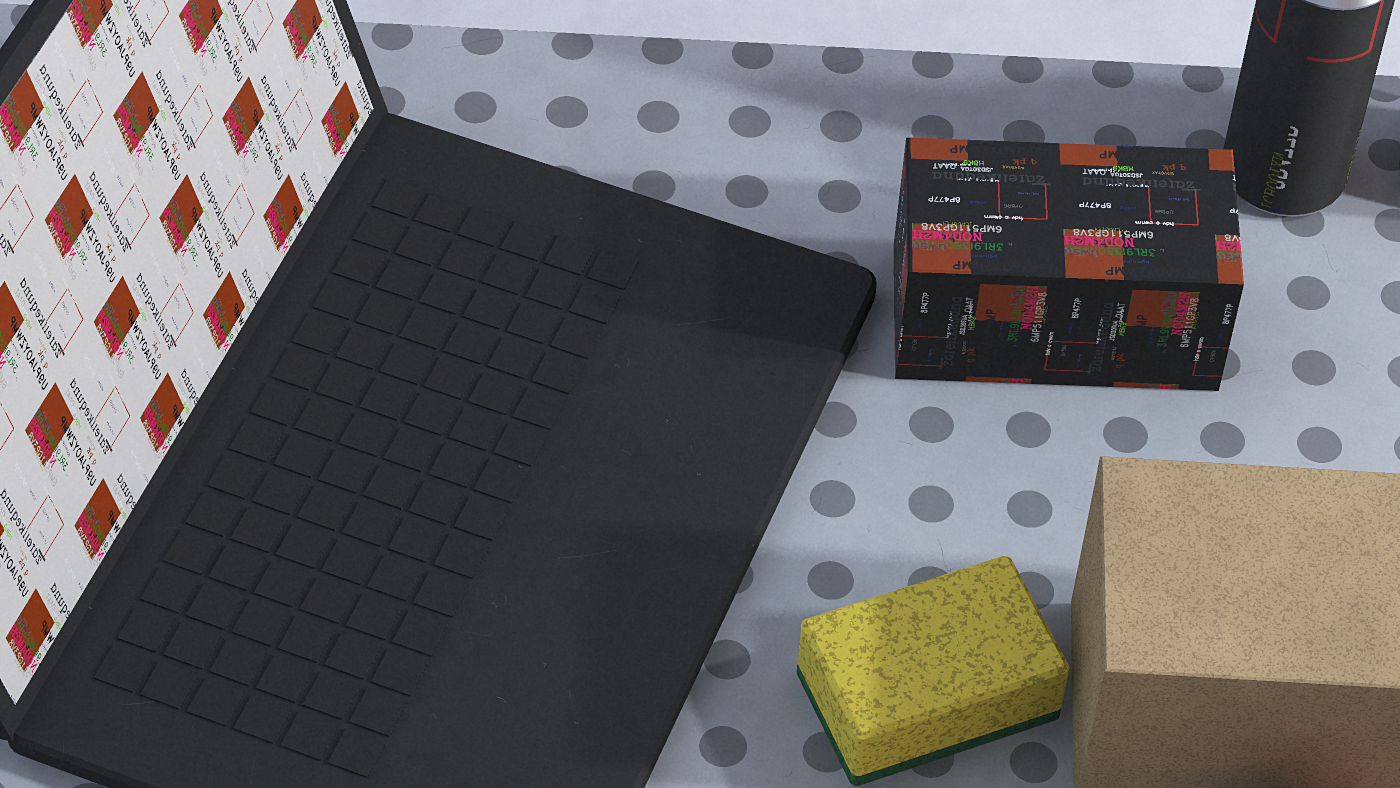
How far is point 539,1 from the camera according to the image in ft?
8.501

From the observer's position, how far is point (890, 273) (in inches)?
60.67

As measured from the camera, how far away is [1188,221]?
147.2 cm

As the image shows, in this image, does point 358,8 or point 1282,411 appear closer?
point 1282,411

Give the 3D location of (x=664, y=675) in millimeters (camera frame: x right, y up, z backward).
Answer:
(-13, -105, -1406)

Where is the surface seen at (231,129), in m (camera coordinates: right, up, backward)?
(-0.181, 0.102, -1.458)

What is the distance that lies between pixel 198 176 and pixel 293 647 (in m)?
0.185

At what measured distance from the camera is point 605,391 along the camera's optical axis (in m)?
1.485

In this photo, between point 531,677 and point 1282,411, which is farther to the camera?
point 1282,411

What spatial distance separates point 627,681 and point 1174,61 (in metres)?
1.269

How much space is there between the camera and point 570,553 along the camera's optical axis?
4.717 ft

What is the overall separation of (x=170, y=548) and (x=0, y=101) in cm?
20.3

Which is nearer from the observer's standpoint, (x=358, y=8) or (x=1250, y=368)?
(x=1250, y=368)

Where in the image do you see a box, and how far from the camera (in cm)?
[1066, 264], 145.7 cm

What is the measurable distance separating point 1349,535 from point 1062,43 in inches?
49.87

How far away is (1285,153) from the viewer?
1531 mm

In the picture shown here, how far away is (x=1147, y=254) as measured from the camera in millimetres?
1461

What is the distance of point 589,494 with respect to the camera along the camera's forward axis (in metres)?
1.455

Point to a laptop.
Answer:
(362, 421)
